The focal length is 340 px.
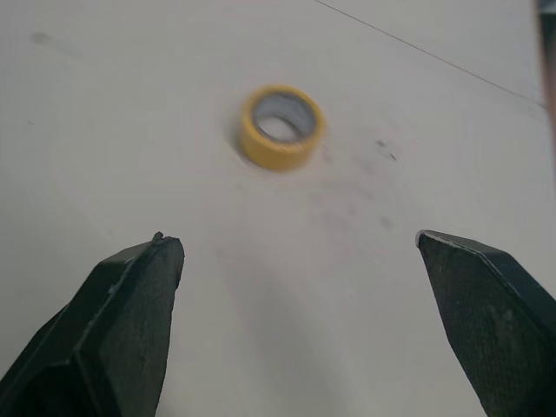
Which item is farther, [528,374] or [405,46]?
[405,46]

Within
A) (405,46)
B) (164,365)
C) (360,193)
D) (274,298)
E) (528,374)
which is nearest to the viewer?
(528,374)

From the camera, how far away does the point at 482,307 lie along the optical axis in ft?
0.23

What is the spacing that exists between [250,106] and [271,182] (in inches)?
1.66

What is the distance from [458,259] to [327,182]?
0.405 ft

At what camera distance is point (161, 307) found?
0.08 metres

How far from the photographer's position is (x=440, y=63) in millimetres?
284

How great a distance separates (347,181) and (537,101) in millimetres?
224

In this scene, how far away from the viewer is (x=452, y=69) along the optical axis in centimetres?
28.4

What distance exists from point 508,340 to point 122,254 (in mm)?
80

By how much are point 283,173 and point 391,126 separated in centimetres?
9.0

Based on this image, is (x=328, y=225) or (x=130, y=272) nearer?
(x=130, y=272)

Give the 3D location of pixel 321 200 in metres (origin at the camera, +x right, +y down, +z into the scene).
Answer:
(0.025, -0.004, 0.193)

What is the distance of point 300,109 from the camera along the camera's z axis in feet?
0.65

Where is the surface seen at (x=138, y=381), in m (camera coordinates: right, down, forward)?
(-0.027, 0.034, 0.066)

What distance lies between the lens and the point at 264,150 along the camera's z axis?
0.18 m

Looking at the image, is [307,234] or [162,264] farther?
[307,234]

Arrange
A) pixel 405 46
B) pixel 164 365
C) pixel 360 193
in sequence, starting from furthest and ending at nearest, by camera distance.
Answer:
pixel 405 46, pixel 360 193, pixel 164 365

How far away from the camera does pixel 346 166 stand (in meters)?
0.21

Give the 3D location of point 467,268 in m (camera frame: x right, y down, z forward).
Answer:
(0.042, 0.013, 0.075)

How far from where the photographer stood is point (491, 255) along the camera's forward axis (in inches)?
2.80

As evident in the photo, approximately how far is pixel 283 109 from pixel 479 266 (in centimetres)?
15.2

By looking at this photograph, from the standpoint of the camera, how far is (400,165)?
0.22m
